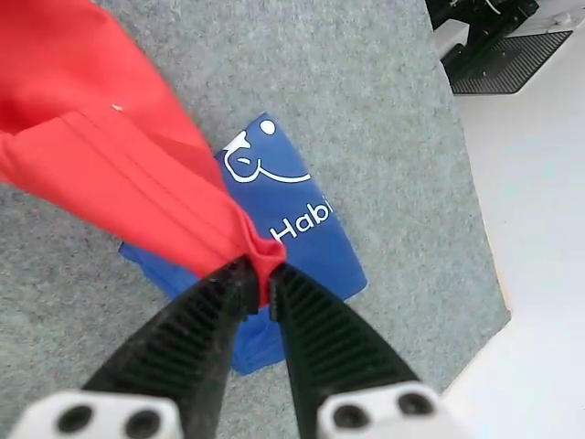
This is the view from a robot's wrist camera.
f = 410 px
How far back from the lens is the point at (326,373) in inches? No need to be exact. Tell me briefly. That's 3 inches.
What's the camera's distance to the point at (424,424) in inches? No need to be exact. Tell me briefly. Maybe 3 inches.
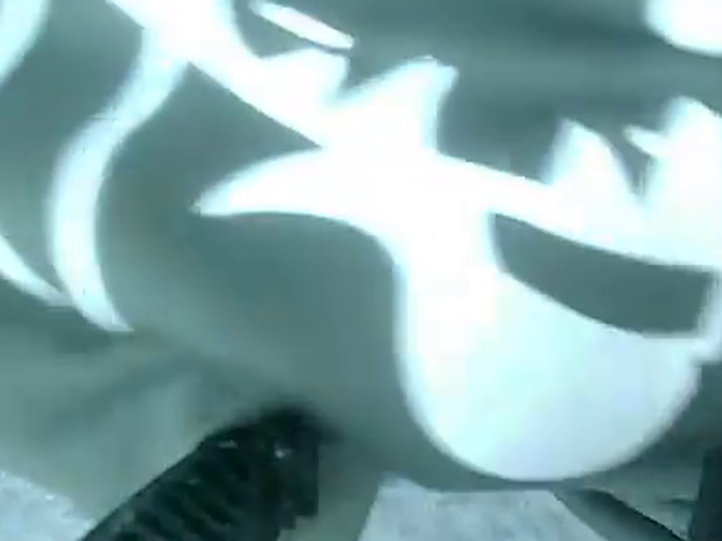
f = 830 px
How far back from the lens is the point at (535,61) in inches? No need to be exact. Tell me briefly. That's 5 inches.
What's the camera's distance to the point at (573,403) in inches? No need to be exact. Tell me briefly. Maybe 5 inches.
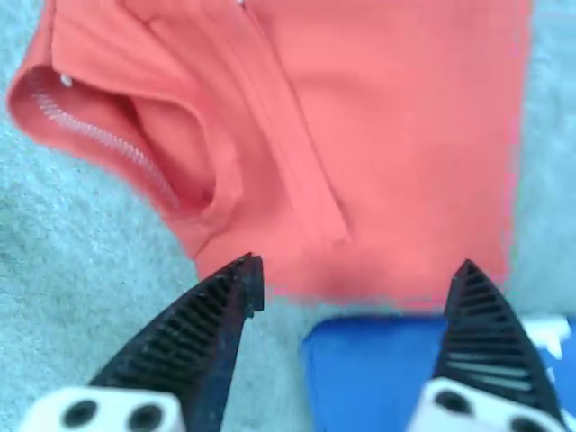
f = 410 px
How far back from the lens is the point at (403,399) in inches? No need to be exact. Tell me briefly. That's 8 inches.
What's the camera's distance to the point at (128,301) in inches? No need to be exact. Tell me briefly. Maybe 9 inches.
